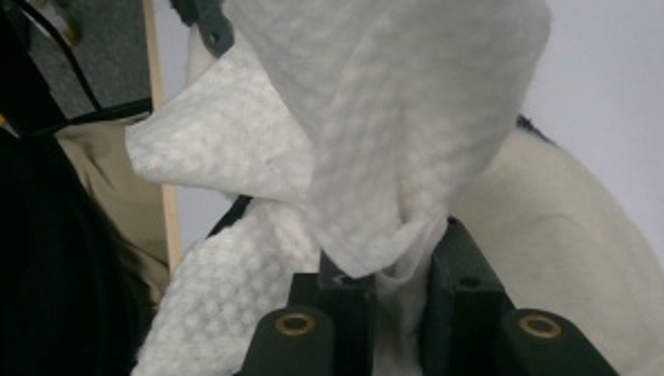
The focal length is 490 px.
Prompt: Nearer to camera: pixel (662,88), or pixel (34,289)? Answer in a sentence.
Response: In the comparison between pixel (662,88) and pixel (34,289), the closer to the camera is pixel (662,88).

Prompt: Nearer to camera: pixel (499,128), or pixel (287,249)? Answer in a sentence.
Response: In the comparison between pixel (499,128) and pixel (287,249), the closer to the camera is pixel (499,128).

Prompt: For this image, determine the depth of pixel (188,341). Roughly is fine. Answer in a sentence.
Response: The camera sees pixel (188,341) at a depth of 9 cm.

